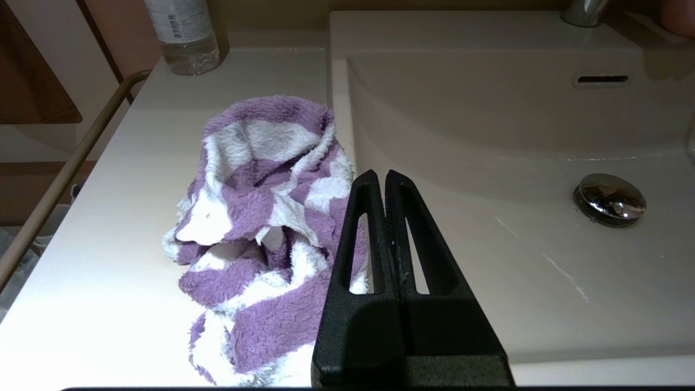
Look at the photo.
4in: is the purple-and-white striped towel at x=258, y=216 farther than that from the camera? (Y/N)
Y
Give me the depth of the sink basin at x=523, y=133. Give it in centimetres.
roughly 43.8cm
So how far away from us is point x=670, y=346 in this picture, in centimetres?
roughly 27.0cm
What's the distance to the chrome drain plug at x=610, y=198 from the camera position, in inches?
roughly 14.4in
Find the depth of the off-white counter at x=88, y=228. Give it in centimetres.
roughly 29.6cm
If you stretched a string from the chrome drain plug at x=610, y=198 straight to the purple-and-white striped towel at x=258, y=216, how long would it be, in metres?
roughly 0.363m
